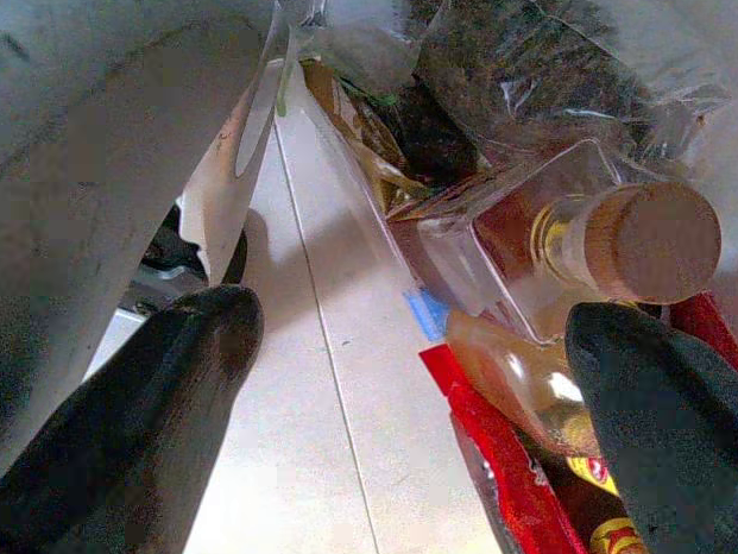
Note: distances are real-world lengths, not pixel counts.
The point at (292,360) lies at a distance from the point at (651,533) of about 21.4 inches.
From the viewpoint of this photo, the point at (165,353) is 2.7 inches away.
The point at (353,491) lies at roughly 24.2 inches from the camera.
